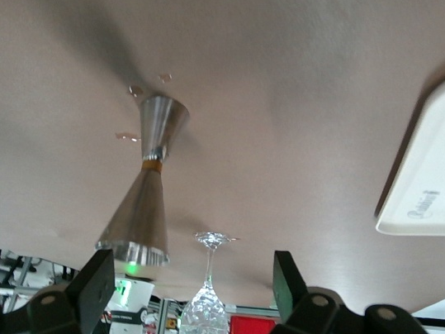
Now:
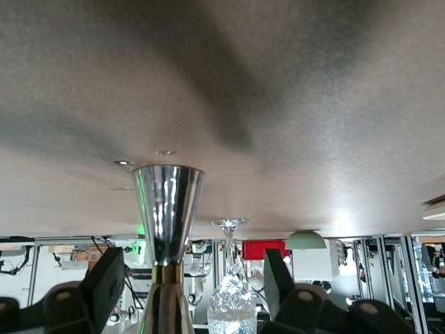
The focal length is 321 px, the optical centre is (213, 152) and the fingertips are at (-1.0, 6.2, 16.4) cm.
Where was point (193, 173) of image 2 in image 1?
[182, 111]
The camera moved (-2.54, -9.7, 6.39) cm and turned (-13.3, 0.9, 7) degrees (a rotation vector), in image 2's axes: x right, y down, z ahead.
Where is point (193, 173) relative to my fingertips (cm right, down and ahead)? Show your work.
Same point in image 1: (182, 111)
Lens distortion: small
Without the rotation = (182, 111) rotated by (13.3, -0.9, -7) degrees = (165, 36)
Parallax in y = 36 - 173 = -137 px
Pixels from centre = 36 - 152 = -116 px
Depth = (focal length × move down - pixels from centre × move ahead) / parallax = (321 × (-9.7) - (-116) × 6.39) / (-137) = (-3113.7 - (-741.24)) / (-137) = -2372.46 / (-137) = 17.3 cm
Right of the camera = (x - centre x) × depth / focal length = (193 - 213) × 17.3 / 321 = -1.1 cm
Down from the camera = (y - centre y) × depth / focal length = (173 - 152) × 17.3 / 321 = 1.1 cm
From the fingertips = (right, down, depth) - fingertips = (-1.1, 1.1, 17.3) - (-1.0, 6.2, 16.4) = (-0.1, -5.1, 0.9) cm
Between the fingers? no
